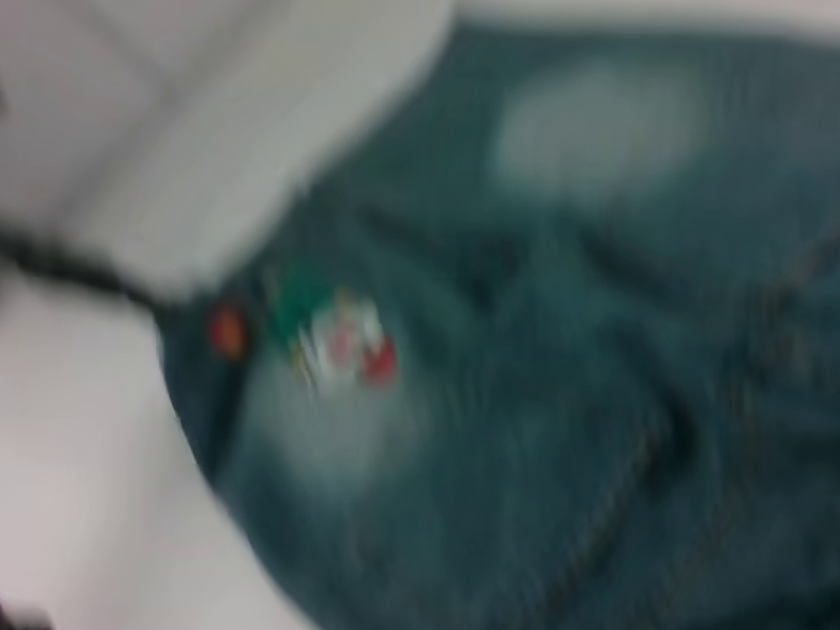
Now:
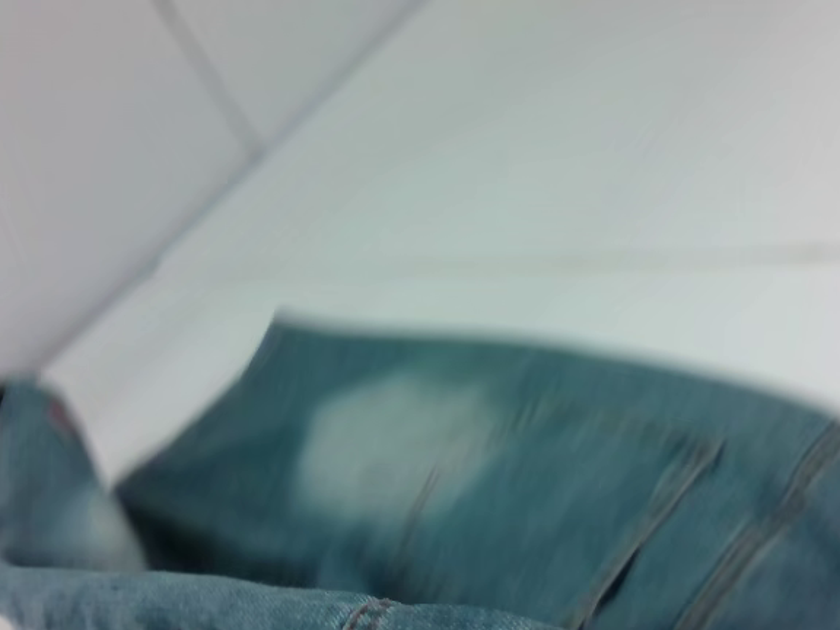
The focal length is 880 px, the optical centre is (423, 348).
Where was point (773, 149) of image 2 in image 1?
out of view
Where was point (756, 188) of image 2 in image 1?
out of view
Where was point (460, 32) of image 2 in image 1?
out of view
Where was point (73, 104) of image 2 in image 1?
out of view
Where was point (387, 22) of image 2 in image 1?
out of view
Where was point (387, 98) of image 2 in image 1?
out of view
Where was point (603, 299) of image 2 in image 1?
out of view
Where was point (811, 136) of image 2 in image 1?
out of view
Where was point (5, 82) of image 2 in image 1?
out of view
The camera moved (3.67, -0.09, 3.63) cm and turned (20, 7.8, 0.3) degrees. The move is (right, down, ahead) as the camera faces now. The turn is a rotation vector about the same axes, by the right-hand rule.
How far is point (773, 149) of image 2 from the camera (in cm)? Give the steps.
Same point in image 1: out of view, so can't triangulate
Estimated depth ≈ 51.0 cm
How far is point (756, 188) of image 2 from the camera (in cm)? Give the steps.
Same point in image 1: out of view, so can't triangulate
Estimated depth ≈ 49.0 cm
